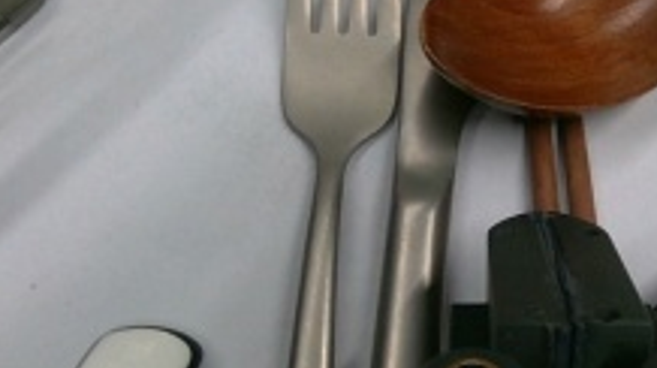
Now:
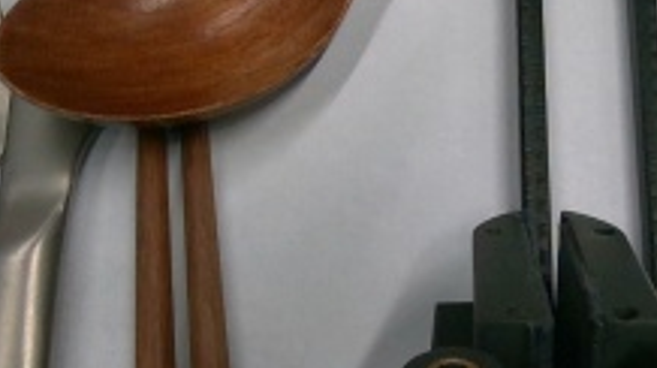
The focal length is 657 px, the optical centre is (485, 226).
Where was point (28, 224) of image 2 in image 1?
[423, 185]
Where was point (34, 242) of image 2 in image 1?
[431, 202]
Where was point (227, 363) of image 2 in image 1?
hidden
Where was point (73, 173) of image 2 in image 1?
[455, 148]
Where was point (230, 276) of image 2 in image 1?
hidden
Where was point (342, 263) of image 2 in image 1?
out of view
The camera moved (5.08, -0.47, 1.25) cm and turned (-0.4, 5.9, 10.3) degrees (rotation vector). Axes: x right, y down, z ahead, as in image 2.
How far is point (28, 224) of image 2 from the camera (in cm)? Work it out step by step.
In image 1: (423, 185)
Lens distortion: small
With the camera's turn undone = (423, 185) rotated by (0.4, -5.9, -10.3) degrees = (347, 198)
Shift in x = 347 − 28 = 319 px
Pixels from centre = 347 − 485 = -138 px
Depth = (focal length × move right − pixels from centre × move ahead) / shift = (657 × 5.08 − (-138) × 1.25) / 319 = (3337.56 − (-172.5)) / 319 = 3510.06 / 319 = 11.0 cm
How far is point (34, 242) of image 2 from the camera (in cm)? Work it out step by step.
In image 1: (431, 202)
Lens distortion: small
With the camera's turn undone = (431, 202) rotated by (0.4, -5.9, -10.3) degrees = (358, 213)
Shift in x = 358 − 34 = 324 px
Pixels from centre = 358 − 485 = -127 px
Depth = (focal length × move right − pixels from centre × move ahead) / shift = (657 × 5.08 − (-127) × 1.25) / 324 = (3337.56 − (-158.75)) / 324 = 3496.31 / 324 = 10.8 cm
